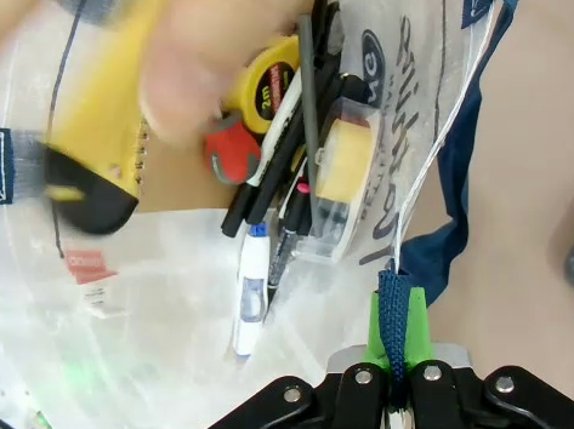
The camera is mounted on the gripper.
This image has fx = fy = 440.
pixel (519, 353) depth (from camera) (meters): 0.314
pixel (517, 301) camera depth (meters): 0.315
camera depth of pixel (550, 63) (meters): 0.304
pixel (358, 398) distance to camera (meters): 0.096
